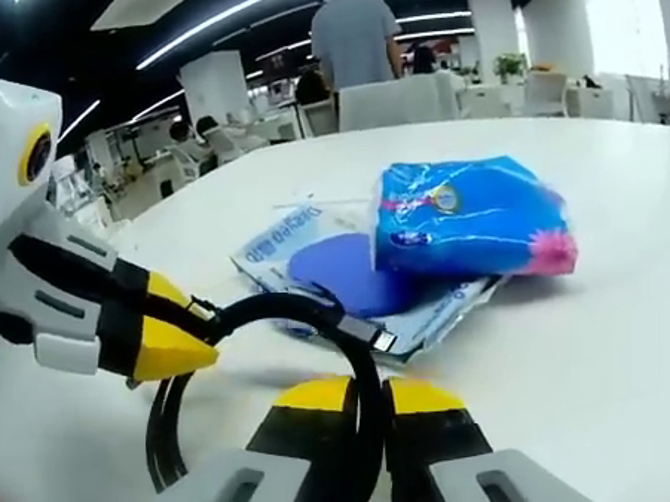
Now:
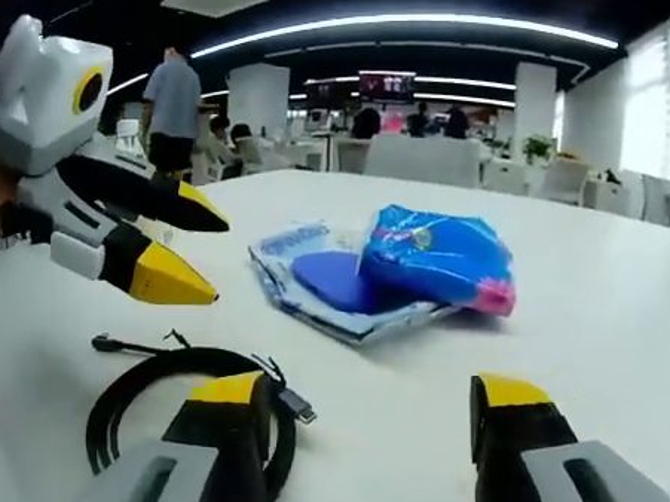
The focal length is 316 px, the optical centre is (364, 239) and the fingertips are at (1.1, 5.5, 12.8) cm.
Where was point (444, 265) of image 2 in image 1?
[483, 228]
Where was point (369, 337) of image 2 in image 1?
[416, 356]
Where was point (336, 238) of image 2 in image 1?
[332, 218]
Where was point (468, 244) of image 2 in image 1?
[504, 193]
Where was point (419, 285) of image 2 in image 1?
[460, 265]
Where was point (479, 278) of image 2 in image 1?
[529, 236]
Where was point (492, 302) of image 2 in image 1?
[553, 261]
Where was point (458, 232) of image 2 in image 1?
[487, 181]
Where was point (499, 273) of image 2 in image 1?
[552, 223]
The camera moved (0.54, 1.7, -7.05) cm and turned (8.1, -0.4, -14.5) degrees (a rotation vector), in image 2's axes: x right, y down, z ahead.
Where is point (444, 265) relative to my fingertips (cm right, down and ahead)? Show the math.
In image 1: (483, 228)
Lens distortion: small
With the camera's turn undone = (483, 228) rotated by (-8.1, 0.4, 14.5) degrees = (480, 303)
Parallax in y = 303 - 265 = 38 px
Pixels from centre = 303 - 239 = 64 px
Depth = (focal length * move down - pixels from centre * move ahead) / parallax = (316 * 1.7 - 64 * (-7.05)) / 38 = (537.2 - (-451.2)) / 38 = 988.4 / 38 = 26.0 cm
Right of the camera ~ 6.8 cm
Down from the camera ~ 2.1 cm
Offset = (right, down, depth) - fingertips = (6.8, 2.1, 26.0) - (1.1, 5.5, 12.8) = (5.7, -3.4, 13.2) cm
Between the fingers? no
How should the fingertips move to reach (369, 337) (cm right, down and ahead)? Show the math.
In image 1: (416, 356)
Lens distortion: small
With the camera's turn undone = (416, 356) rotated by (-8.1, 0.4, 14.5) degrees = (383, 420)
Parallax in y = 420 - 337 = 83 px
Pixels from centre = 420 - 239 = 181 px
Depth = (focal length * move down - pixels from centre * move ahead) / parallax = (316 * 1.7 - 181 * (-7.05)) / 83 = (537.2 - (-1276.05)) / 83 = 1813.25 / 83 = 21.8 cm
Right of the camera ~ 0.3 cm
Down from the camera ~ 7.0 cm
Offset = (right, down, depth) - fingertips = (0.3, 7.0, 21.8) - (1.1, 5.5, 12.8) = (-0.8, 1.5, 9.0) cm
Between the fingers? no
